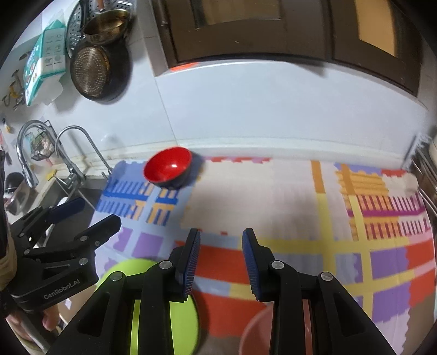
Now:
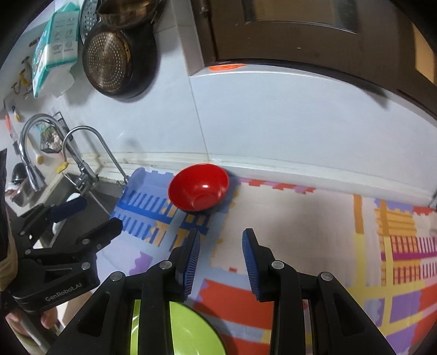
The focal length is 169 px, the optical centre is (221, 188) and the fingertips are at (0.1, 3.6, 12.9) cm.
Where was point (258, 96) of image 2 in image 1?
[210, 86]
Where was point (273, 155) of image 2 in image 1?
[230, 133]
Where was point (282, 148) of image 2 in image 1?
[235, 126]
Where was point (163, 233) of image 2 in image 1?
[141, 208]
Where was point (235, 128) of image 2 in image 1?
[194, 114]
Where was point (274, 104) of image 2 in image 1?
[223, 90]
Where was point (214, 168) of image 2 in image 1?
[181, 150]
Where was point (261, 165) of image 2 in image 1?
[221, 144]
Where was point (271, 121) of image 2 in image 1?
[223, 104]
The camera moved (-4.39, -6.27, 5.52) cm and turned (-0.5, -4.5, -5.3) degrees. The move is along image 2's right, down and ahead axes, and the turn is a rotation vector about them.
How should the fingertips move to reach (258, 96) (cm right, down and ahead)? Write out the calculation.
In image 1: (210, 86)
Lens distortion: too large to triangulate
Depth by eye ≈ 24.8 cm
Right of the camera ≈ 6.3 cm
Down from the camera ≈ -15.3 cm
From the fingertips = (right, down, depth) - fingertips = (6.3, -15.3, 24.8) - (0.1, 3.6, 12.9) = (6.2, -18.9, 11.9) cm
If I closed now, would that point be between the fingertips? no
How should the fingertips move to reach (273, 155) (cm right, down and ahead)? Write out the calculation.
In image 1: (230, 133)
Lens distortion: too large to triangulate
Depth by eye ≈ 33.1 cm
Right of the camera ≈ 10.8 cm
Down from the camera ≈ -6.6 cm
From the fingertips = (right, down, depth) - fingertips = (10.8, -6.6, 33.1) - (0.1, 3.6, 12.9) = (10.7, -10.2, 20.2) cm
If I closed now, would that point be between the fingertips? no
